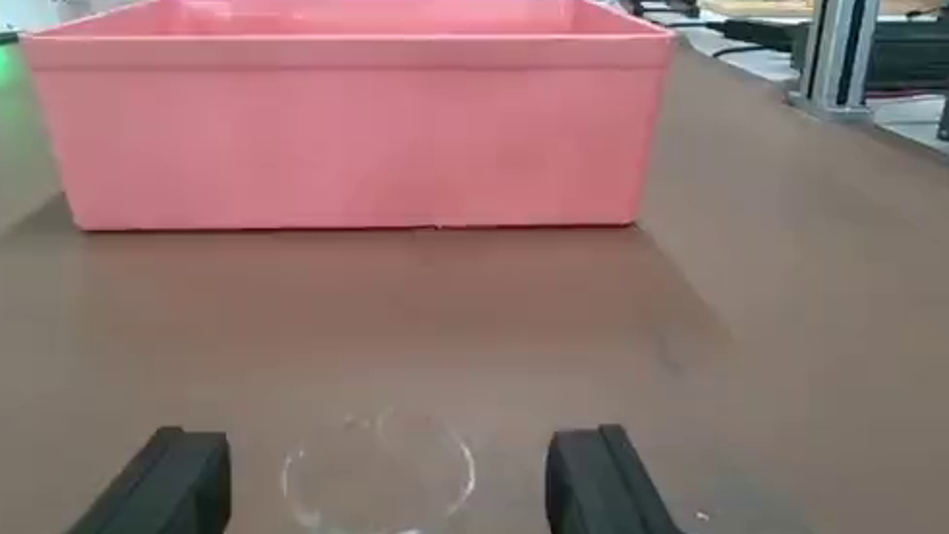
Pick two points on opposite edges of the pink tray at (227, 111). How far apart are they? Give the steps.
Actual size ≈ 30.1 cm
Opposite edges: (46, 114), (658, 108)
Apparent size = √((658 - 46)² + (114 - 108)²) = 612 px
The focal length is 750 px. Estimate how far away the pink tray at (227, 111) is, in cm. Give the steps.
Depth = focal length × actual size / apparent size = 750 × 30.1 / 612 = 36.9 cm
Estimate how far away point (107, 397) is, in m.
0.25
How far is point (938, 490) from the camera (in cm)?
21.2
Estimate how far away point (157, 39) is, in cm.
34.8
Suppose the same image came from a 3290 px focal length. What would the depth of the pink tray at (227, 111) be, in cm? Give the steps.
Depth = focal length × actual size / apparent size = 3290 × 30.1 / 612 = 161.8 cm
